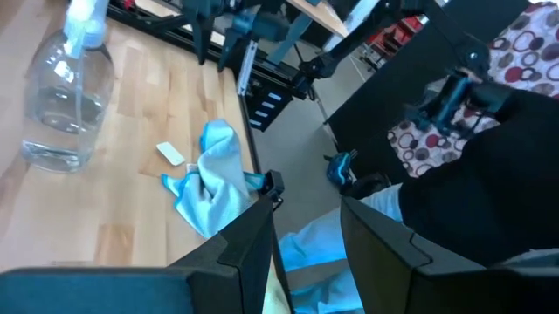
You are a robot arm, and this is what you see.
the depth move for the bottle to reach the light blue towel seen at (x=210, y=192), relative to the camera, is farther
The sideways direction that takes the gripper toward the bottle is left.
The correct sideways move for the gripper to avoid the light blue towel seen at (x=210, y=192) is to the right.
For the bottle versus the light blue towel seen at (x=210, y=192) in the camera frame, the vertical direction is up.
